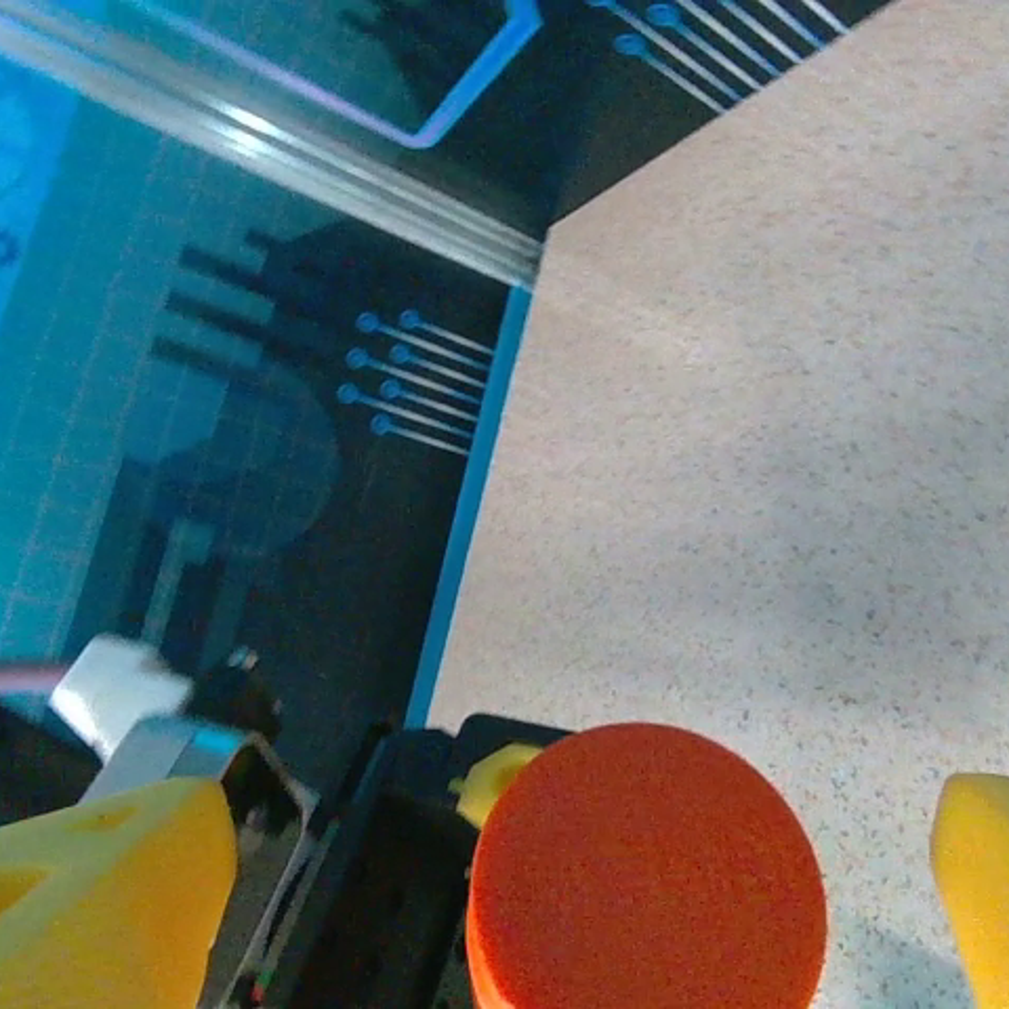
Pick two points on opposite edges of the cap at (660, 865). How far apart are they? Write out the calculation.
True span ≈ 4.7 cm
Edges: (471, 865), (818, 865)
Apparent span = 818 - 471 = 347 px
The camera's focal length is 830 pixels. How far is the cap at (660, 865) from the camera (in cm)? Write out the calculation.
Depth = focal length · true span / apparent span = 830 · 4.7 / 347 = 11.2 cm
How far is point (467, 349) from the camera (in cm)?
85.1
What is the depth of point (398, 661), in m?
0.806
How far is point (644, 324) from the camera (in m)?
0.600
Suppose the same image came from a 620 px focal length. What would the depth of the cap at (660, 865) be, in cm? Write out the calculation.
Depth = focal length · true span / apparent span = 620 · 4.7 / 347 = 8.4 cm
